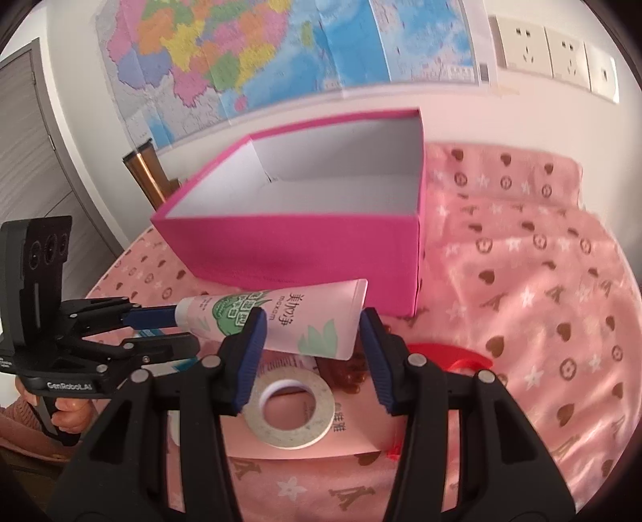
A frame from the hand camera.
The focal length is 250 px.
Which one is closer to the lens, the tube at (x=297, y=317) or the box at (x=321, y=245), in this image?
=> the tube
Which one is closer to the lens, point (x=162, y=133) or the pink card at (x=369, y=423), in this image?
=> the pink card at (x=369, y=423)
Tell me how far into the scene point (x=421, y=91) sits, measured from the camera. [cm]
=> approximately 27.1 cm
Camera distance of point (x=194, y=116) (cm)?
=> approximately 44.6 cm
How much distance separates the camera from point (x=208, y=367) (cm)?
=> approximately 7.2 cm
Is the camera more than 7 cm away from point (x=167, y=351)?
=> yes
